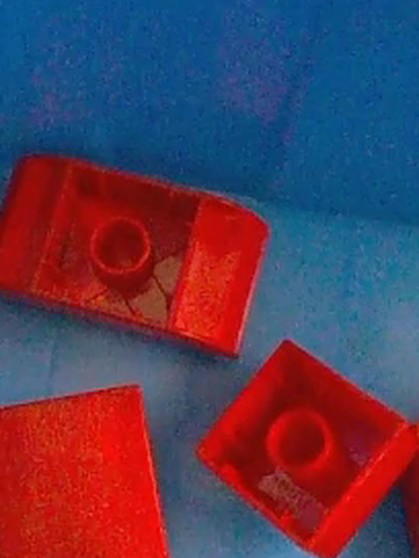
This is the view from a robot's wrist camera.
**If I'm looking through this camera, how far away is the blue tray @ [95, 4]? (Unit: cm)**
Around 12.2 cm.

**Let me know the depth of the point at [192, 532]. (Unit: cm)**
Around 18.3 cm.

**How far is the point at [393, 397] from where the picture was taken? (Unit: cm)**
Around 19.2 cm.

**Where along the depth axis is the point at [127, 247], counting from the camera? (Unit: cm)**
Around 17.7 cm.

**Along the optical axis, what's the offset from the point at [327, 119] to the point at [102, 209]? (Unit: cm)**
Around 2.7 cm.

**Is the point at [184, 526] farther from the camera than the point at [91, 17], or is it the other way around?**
The point at [184, 526].

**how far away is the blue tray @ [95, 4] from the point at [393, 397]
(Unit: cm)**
Around 11.7 cm.

